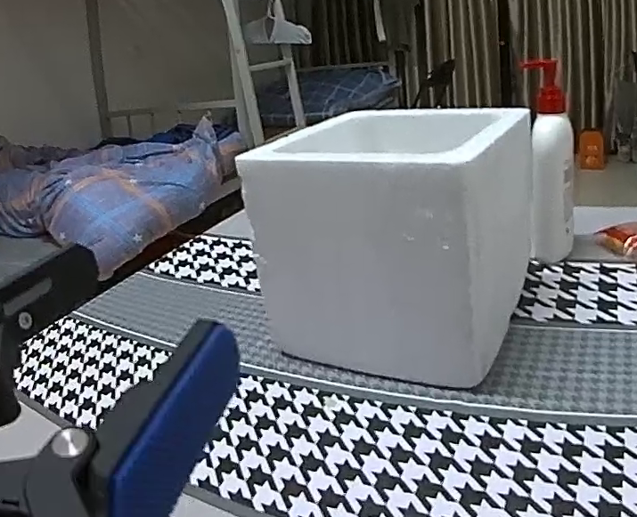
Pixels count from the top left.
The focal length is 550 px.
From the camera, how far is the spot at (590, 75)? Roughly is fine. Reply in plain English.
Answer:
I'd say 3305 millimetres.
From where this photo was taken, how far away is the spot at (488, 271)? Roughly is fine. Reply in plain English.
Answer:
About 335 millimetres.
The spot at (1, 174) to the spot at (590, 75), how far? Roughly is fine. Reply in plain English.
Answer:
~3590 millimetres
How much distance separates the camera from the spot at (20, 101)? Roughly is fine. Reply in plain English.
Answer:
The camera is 2242 millimetres from the spot at (20, 101).
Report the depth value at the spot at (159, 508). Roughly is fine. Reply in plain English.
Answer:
Around 87 millimetres.
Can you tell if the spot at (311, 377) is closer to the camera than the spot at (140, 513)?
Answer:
no
